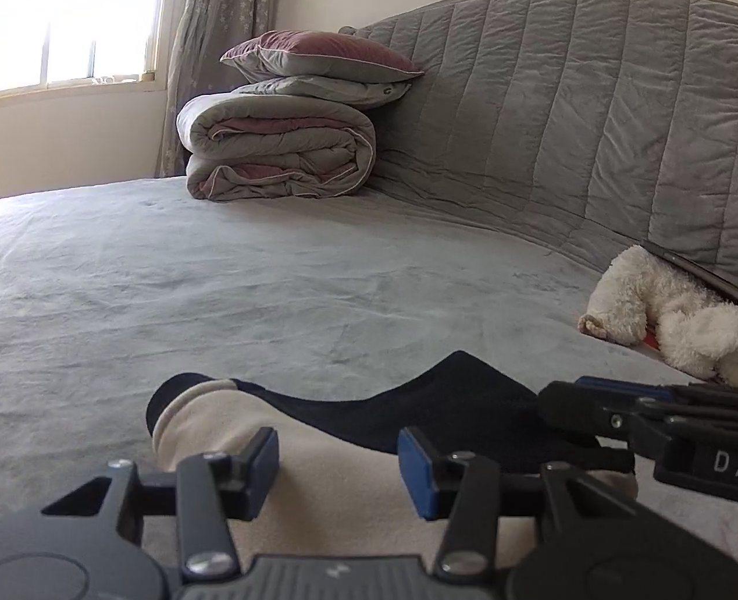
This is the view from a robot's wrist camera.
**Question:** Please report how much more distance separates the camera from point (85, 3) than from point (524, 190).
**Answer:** 83.5 cm.

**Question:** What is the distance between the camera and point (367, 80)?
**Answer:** 114.1 cm.

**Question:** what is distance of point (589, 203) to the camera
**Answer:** 75.0 cm.

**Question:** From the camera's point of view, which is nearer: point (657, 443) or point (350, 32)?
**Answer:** Point (657, 443).

